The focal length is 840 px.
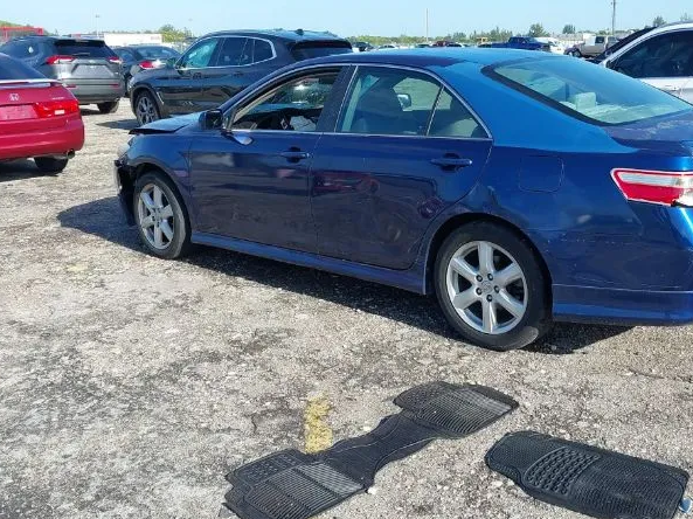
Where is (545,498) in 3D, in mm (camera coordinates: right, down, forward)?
(755, 906, 3188)

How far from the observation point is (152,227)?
6704mm

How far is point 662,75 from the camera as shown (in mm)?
8014

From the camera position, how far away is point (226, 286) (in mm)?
5912

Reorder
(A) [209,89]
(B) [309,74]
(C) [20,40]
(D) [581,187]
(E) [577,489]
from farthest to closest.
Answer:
(C) [20,40]
(A) [209,89]
(B) [309,74]
(D) [581,187]
(E) [577,489]

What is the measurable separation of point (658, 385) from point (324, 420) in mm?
1645

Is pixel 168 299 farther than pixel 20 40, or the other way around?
pixel 20 40

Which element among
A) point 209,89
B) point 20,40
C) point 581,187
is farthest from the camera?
point 20,40

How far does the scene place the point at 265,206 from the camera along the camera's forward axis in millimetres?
5573

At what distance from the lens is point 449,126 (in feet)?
15.1

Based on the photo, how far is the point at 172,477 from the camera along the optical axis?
3482 millimetres

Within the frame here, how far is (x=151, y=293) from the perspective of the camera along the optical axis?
19.1 feet

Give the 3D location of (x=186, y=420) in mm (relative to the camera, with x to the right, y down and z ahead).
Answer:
(-742, 744, 3966)

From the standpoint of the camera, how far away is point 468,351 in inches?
181

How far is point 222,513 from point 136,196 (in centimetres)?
403

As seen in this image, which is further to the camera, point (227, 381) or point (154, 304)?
point (154, 304)

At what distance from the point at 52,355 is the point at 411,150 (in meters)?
2.33

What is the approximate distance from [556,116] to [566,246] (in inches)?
27.2

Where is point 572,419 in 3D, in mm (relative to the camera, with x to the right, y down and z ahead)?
(1025, 724, 3791)

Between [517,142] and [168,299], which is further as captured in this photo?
[168,299]

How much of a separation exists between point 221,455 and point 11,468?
0.87 meters

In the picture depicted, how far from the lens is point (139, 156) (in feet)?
21.4

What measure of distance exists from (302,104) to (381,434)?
2695 millimetres
